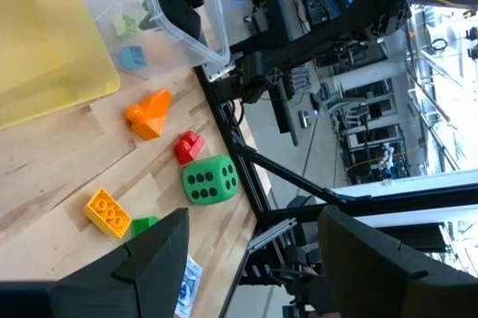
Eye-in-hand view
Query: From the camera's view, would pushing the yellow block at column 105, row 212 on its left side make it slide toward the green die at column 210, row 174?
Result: yes
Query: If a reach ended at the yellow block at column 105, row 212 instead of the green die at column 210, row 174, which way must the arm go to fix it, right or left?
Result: right
